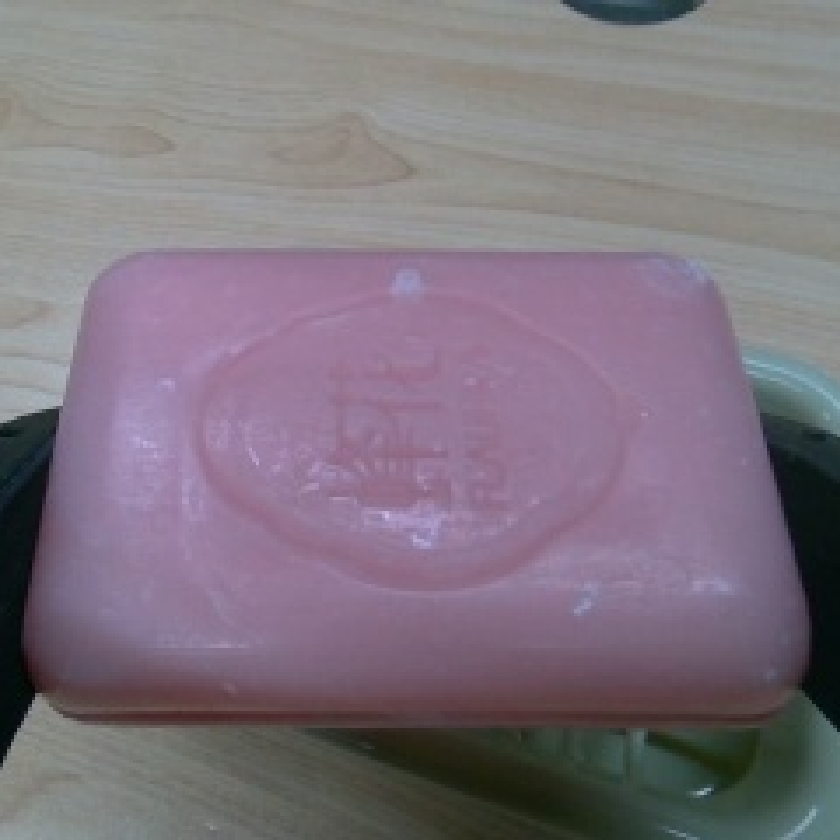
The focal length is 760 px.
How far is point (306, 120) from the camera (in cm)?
20.9
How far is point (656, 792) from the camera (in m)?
0.131
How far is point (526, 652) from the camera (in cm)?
6.7
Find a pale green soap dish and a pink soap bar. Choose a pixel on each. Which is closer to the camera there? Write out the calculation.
Pale green soap dish: at (803, 771), depth ~ 11.0 cm
Pink soap bar: at (418, 481), depth ~ 7.3 cm
Comparison: 7.3 < 11.0
Closer to the camera: pink soap bar
